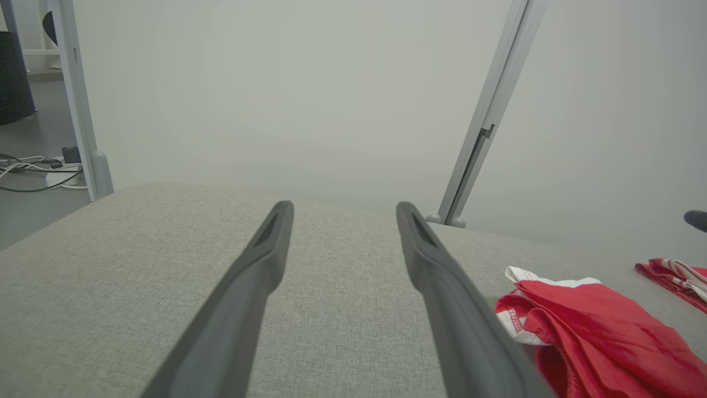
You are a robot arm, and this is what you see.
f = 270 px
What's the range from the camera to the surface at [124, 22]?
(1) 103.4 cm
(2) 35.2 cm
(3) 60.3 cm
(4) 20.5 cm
3
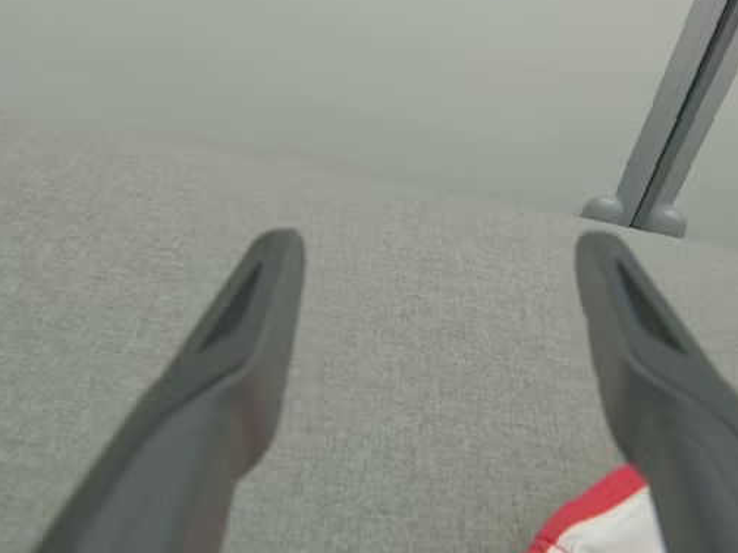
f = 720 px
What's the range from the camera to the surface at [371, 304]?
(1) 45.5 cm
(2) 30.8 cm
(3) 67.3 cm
2
